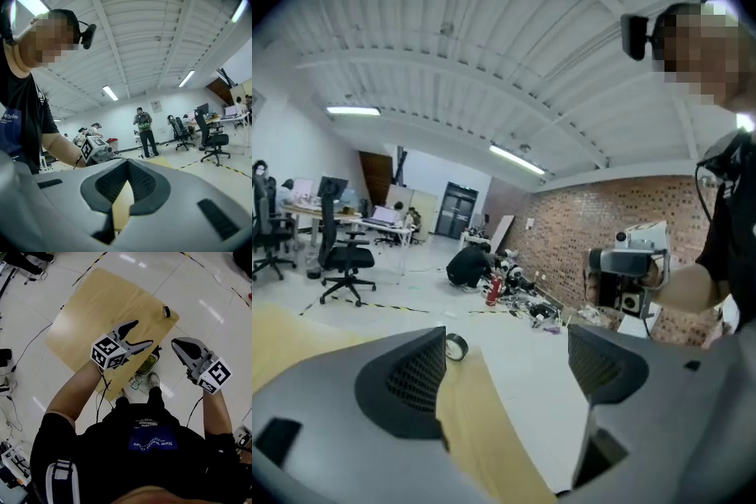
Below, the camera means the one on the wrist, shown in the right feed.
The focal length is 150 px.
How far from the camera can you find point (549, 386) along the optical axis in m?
0.918

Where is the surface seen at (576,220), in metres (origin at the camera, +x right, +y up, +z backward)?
(1.386, 0.611, -2.614)

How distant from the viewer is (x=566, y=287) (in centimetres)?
255.2

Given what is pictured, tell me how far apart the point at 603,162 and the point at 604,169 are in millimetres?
109

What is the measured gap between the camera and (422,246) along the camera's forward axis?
4423 mm

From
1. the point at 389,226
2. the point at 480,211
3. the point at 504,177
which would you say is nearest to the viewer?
the point at 389,226

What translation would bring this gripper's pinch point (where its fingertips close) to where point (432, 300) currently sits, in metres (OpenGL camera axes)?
(-0.930, -0.570, -1.658)

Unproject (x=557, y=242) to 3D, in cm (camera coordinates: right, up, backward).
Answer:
(111.0, 19.5, -297.2)

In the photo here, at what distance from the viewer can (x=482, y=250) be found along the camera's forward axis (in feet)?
8.251

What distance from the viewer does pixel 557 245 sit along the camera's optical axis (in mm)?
2955

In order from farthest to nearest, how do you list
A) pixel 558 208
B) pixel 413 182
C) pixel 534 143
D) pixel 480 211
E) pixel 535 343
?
pixel 480 211 > pixel 413 182 > pixel 558 208 > pixel 534 143 > pixel 535 343

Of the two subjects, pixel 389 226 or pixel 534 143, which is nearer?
pixel 389 226

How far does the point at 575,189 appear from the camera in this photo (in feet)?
9.118

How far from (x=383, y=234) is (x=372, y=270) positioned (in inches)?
105.73

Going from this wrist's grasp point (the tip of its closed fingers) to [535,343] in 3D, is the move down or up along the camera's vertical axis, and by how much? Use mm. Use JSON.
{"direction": "down", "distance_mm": 951}

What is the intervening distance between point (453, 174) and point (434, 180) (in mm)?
869

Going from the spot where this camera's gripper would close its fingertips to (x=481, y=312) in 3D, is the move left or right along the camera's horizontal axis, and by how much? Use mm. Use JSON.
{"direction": "left", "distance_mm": 301}

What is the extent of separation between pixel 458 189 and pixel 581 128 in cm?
575.2

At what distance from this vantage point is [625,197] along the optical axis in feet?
5.931

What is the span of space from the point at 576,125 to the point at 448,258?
4.048m

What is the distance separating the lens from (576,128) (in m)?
1.754

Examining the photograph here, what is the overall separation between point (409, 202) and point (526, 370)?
576.6 centimetres

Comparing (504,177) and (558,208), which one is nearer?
(558,208)

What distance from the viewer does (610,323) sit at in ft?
5.258

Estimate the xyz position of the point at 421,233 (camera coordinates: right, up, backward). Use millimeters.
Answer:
(-3016, 699, -5014)

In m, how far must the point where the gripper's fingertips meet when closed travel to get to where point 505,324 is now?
1.792
